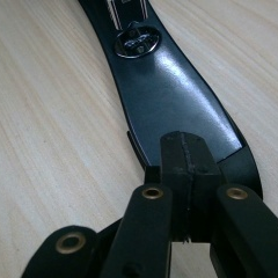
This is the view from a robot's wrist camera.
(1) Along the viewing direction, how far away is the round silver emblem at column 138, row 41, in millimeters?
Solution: about 147 millimeters
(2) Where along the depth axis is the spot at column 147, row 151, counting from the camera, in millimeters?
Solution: about 101 millimeters
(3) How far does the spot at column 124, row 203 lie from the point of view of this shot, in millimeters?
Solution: about 124 millimeters
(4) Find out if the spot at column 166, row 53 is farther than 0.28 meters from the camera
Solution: no
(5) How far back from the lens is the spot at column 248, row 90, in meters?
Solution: about 0.136 meters
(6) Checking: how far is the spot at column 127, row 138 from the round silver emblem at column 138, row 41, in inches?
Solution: about 2.3 inches
